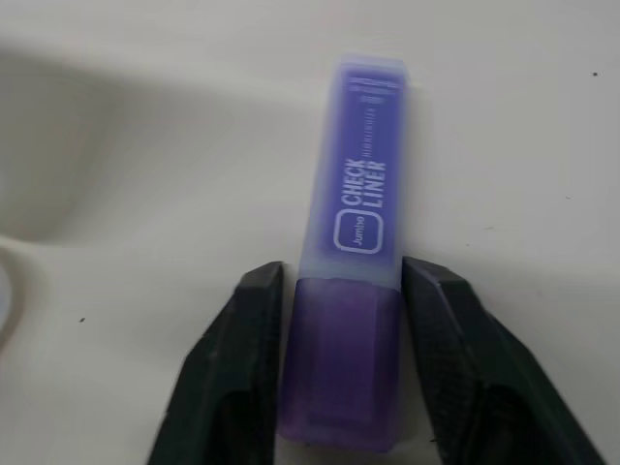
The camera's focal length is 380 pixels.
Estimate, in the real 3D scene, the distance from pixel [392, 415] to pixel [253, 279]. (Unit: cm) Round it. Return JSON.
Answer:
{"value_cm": 4}
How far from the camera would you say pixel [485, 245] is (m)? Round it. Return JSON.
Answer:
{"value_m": 0.11}
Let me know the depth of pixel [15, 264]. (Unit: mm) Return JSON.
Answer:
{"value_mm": 104}
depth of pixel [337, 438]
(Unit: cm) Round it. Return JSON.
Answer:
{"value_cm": 8}
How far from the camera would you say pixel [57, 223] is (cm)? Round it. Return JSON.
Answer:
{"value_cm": 11}
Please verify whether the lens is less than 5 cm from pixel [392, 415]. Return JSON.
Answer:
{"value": false}
